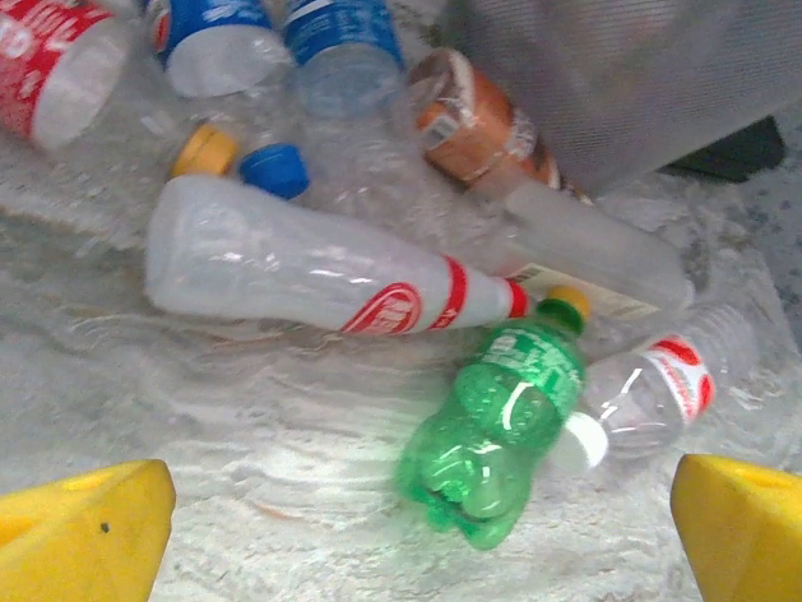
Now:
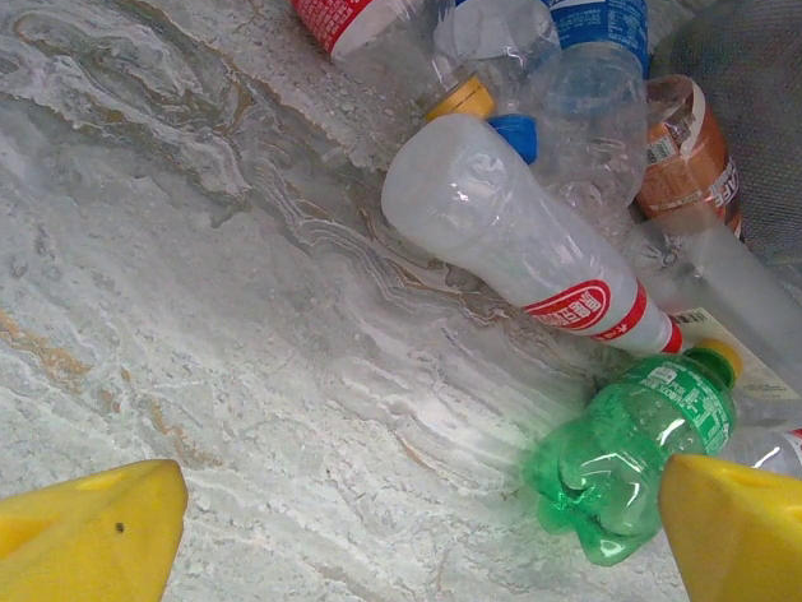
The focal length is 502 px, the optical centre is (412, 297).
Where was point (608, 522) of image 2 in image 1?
[472, 511]
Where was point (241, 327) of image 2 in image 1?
[28, 462]
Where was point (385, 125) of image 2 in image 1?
[145, 195]
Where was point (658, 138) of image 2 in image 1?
[437, 116]
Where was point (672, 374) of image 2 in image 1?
[512, 341]
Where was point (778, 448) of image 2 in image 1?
[639, 369]
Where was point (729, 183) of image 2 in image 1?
[524, 135]
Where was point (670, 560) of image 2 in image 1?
[583, 502]
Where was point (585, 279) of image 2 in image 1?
[383, 286]
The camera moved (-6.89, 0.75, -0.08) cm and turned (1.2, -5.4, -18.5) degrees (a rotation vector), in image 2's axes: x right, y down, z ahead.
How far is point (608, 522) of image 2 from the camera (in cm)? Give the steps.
In image 1: (472, 511)
Lens distortion: small
Without the rotation = (472, 511) rotated by (-1.2, 5.4, 18.5) degrees = (446, 541)
Parallax in x = 446 - 608 = -162 px
Pixels from centre = 446 - 412 = 34 px
Depth = (focal length * move right - pixels from centre * move ahead) / parallax = (502 * (-6.89) - 34 * (-0.08)) / (-162) = (-3458.78 - (-2.72)) / (-162) = -3456.06 / (-162) = 21.3 cm
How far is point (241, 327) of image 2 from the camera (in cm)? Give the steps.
In image 1: (28, 462)
Lens distortion: small
Without the rotation = (28, 462) rotated by (-1.2, 5.4, 18.5) degrees = (65, 347)
Parallax in x = 65 - 241 = -176 px
Pixels from centre = 65 - 412 = -347 px
Depth = (focal length * move right - pixels from centre * move ahead) / parallax = (502 * (-6.89) - (-347) * (-0.08)) / (-176) = (-3458.78 - 27.76) / (-176) = -3486.54 / (-176) = 19.8 cm
